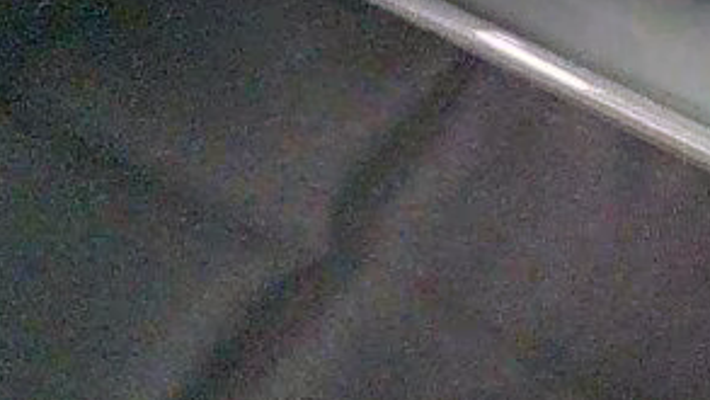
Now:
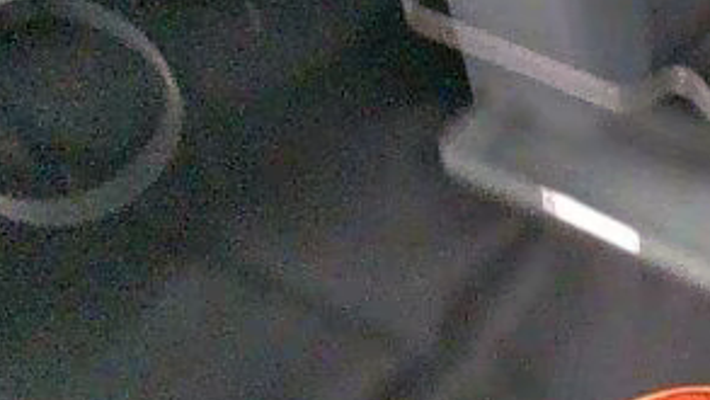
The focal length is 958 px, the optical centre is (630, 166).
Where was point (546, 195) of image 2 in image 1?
[477, 25]
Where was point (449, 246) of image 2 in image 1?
[340, 97]
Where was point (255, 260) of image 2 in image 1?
[61, 117]
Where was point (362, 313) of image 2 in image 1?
[214, 198]
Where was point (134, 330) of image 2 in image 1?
out of view
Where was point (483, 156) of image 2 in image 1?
out of view
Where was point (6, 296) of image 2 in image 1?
out of view
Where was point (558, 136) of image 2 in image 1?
out of view
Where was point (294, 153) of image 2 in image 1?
out of view
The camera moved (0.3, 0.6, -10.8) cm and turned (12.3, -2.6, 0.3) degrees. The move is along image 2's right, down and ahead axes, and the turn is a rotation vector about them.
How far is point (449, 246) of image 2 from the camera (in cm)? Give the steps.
In image 1: (340, 97)
Lens distortion: small
Without the rotation = (340, 97) rotated by (-12.3, 2.6, -0.3) degrees = (385, 305)
Disparity in x = 385 − 449 = -64 px
Pixels from centre = 385 − 630 = -245 px
Depth = (focal length × move right − pixels from centre × move ahead) / disparity = (958 × 0.3 − (-245) × (-10.8)) / (-64) = (287.4 − 2646) / (-64) = -2358.6 / (-64) = 36.9 cm
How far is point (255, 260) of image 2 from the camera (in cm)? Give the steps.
In image 1: (61, 117)
Lens distortion: small
Without the rotation = (61, 117) rotated by (-12.3, 2.6, -0.3) degrees = (112, 326)
Disparity in x = 112 − 255 = -143 px
Pixels from centre = 112 − 630 = -518 px
Depth = (focal length × move right − pixels from centre × move ahead) / disparity = (958 × 0.3 − (-518) × (-10.8)) / (-143) = (287.4 − 5594.4) / (-143) = -5307 / (-143) = 37.1 cm
